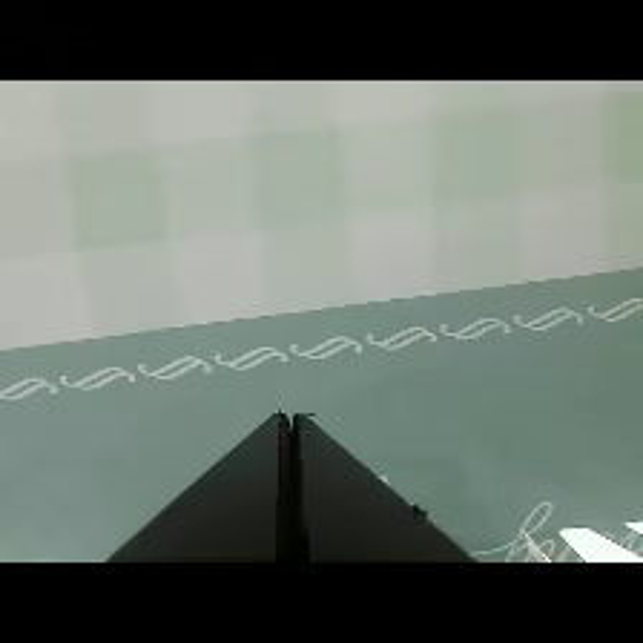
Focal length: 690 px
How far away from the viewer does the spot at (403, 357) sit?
Seen from the camera, the spot at (403, 357) lies at a depth of 31.7 cm.
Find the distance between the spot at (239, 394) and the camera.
The z-distance from the camera to the spot at (239, 394) is 31.5 cm.
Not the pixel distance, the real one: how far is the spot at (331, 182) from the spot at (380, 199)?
The direct distance between the spot at (331, 182) and the spot at (380, 199) works out to 2.3 cm.
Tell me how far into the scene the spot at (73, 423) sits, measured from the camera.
Along the camera's viewing axis, the spot at (73, 423) is 31.3 cm out.
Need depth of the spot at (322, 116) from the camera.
The spot at (322, 116) appears at a camera distance of 29.1 cm.
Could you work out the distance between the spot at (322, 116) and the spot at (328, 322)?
The 3D distance between the spot at (322, 116) and the spot at (328, 322) comes to 8.9 cm.
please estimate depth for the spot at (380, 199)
The spot at (380, 199) lies at roughly 30.0 cm from the camera.
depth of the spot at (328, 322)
As far as I can tell, the spot at (328, 322) is 31.1 cm from the camera.
